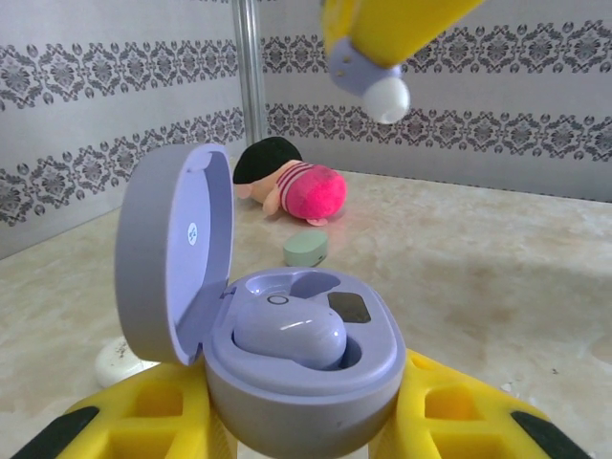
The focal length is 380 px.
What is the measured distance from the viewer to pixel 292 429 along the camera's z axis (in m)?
0.062

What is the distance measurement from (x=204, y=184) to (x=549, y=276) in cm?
40.3

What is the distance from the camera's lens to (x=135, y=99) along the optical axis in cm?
59.7

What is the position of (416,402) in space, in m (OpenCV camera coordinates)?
(0.020, 0.030, 0.065)

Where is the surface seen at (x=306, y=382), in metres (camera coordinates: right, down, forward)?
(0.001, 0.025, 0.062)

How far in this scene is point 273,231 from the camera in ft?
1.647

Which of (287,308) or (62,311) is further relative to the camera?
(62,311)

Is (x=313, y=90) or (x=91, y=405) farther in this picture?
(x=313, y=90)

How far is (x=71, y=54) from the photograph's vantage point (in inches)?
19.59

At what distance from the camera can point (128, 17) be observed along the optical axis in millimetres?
561

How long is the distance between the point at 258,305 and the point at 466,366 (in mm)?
264

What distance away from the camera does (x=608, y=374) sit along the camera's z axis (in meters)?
0.271

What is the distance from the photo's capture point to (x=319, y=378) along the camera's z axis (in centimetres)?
6.3

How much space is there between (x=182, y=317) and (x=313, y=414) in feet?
0.129

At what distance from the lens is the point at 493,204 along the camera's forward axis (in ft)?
1.814

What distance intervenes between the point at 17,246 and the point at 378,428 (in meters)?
0.558

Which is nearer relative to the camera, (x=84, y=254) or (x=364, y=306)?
(x=364, y=306)

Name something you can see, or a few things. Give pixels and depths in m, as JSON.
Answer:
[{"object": "open lavender charging case", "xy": [306, 378], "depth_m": 0.063}, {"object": "plush toy", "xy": [295, 186], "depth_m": 0.500}, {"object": "table", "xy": [497, 258], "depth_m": 0.418}]
